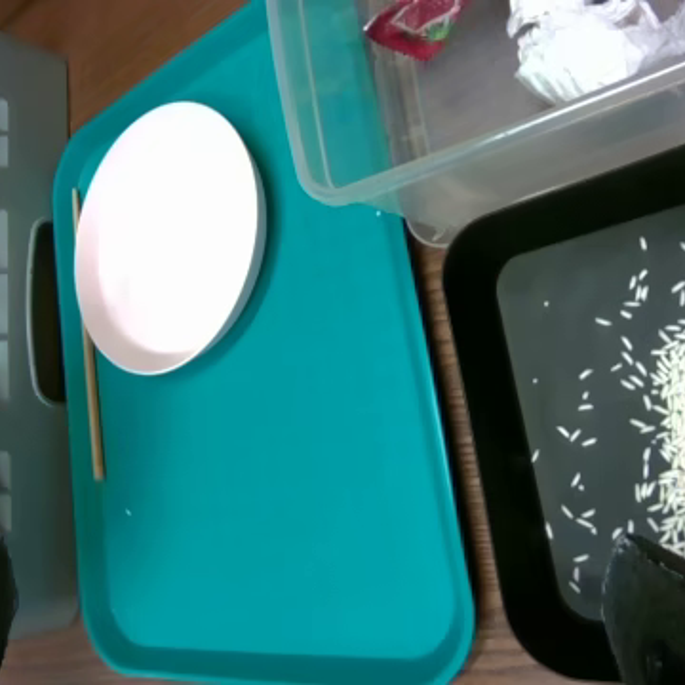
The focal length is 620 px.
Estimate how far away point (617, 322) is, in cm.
26.3
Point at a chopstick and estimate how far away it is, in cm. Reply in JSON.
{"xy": [90, 351], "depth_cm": 48.2}
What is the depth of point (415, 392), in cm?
31.7
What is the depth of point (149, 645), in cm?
41.7
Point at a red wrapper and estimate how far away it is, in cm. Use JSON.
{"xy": [394, 31], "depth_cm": 30.1}
